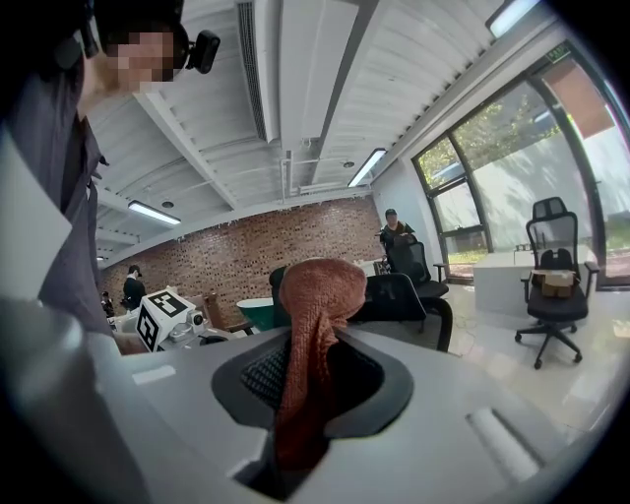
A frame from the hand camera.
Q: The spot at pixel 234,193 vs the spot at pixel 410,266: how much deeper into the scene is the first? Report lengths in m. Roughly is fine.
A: 1.0 meters
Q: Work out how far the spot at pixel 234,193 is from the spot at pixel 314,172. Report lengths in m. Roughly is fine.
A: 1.7 meters
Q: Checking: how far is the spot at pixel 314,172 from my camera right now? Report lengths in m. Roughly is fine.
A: 2.6 meters
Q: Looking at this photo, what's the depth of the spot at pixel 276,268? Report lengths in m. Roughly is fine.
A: 3.2 meters
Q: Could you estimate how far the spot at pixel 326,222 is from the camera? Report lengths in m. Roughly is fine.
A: 3.5 meters
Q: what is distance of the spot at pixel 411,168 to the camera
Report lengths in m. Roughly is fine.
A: 2.5 meters
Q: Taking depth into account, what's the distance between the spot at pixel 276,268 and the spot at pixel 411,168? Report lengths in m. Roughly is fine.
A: 3.6 meters
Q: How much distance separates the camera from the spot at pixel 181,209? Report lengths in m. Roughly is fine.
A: 2.4 meters
